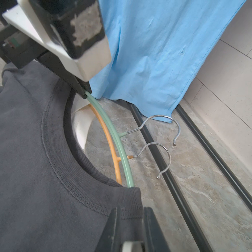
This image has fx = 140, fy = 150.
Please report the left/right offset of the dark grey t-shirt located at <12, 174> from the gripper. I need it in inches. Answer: Roughly 4.5 in to the left for the dark grey t-shirt located at <12, 174>.
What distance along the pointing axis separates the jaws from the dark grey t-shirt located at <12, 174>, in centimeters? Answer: 4.1 cm in the pointing direction.
